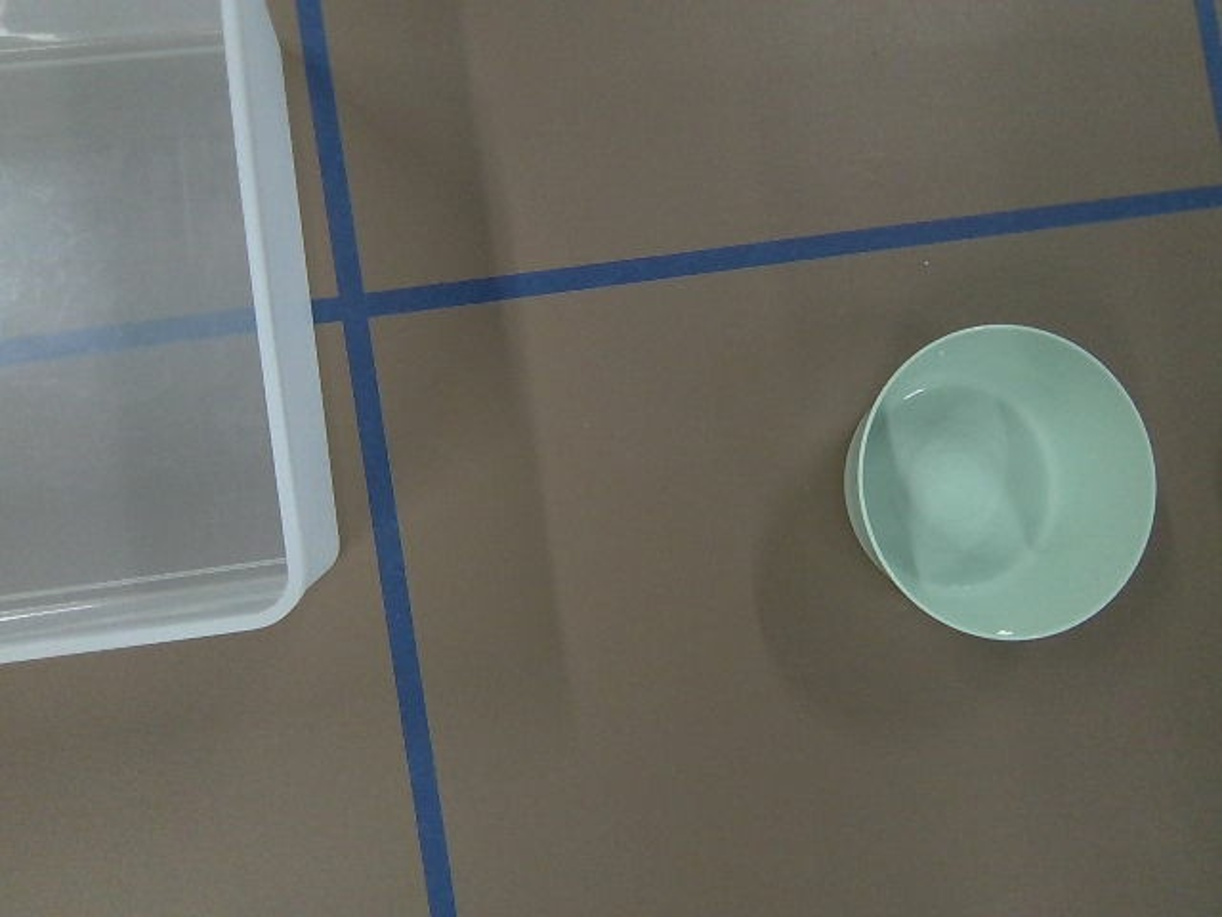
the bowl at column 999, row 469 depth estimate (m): 0.378
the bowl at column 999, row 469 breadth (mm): 117
